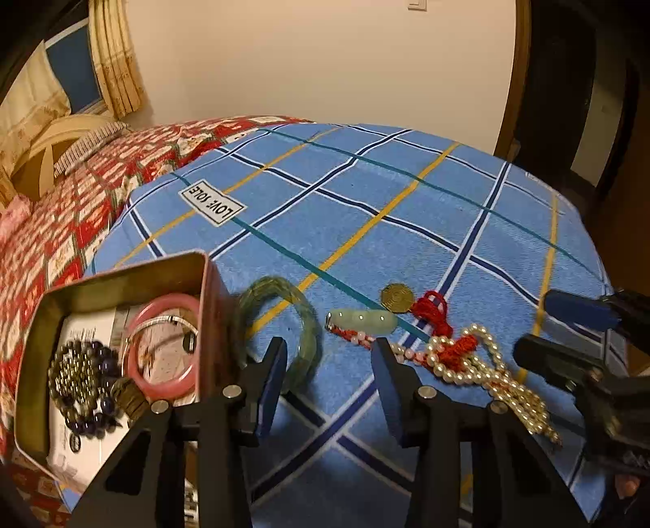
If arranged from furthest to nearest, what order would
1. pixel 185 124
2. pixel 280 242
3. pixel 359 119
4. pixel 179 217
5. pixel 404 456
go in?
pixel 359 119
pixel 185 124
pixel 179 217
pixel 280 242
pixel 404 456

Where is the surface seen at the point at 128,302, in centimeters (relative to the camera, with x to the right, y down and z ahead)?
(-16.2, 1.9, 15.6)

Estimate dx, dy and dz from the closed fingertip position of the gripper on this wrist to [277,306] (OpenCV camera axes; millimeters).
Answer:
(-33, -17, 32)

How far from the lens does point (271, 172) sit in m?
0.265

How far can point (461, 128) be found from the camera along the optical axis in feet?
2.924

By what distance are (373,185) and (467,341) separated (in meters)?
0.178

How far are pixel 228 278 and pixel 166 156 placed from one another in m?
0.375

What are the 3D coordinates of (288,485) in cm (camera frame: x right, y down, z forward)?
(-2.0, 10.4, 9.4)

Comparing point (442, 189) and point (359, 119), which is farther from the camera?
point (359, 119)

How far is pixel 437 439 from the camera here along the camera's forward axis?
0.055m

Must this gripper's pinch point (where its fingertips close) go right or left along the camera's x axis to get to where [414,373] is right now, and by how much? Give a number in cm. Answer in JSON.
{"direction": "right", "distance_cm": 3.4}

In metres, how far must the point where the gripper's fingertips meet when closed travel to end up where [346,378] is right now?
0.023

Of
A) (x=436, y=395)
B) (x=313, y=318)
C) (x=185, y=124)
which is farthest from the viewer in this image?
(x=185, y=124)

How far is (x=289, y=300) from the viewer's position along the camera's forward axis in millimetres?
164

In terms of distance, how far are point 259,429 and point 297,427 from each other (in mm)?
58

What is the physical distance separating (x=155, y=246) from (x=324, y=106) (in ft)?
4.461

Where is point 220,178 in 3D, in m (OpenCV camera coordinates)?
(-0.129, -0.123, 0.266)

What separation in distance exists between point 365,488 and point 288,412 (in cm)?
5.8

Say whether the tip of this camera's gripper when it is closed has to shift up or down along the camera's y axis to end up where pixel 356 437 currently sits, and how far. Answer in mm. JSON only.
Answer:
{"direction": "down", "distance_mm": 46}

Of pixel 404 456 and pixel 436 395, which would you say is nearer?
pixel 436 395

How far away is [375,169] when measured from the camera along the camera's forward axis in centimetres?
25.4

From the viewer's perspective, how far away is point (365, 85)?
967 mm

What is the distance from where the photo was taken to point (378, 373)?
0.104 m

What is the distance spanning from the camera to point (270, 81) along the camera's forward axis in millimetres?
1164

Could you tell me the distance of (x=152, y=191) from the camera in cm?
24.6

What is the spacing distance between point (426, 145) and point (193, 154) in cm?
37.6

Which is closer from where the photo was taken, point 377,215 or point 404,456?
point 404,456
